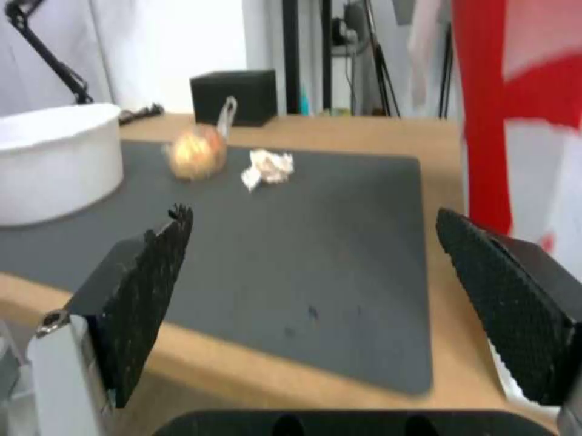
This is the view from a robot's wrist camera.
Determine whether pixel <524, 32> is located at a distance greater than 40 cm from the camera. no
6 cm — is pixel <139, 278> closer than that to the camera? no
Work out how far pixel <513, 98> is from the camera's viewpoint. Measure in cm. 17.5 cm
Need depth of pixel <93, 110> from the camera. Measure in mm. 539 mm
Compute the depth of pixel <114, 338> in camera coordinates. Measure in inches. 2.9 in
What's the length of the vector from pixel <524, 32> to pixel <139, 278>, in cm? 21.4 cm
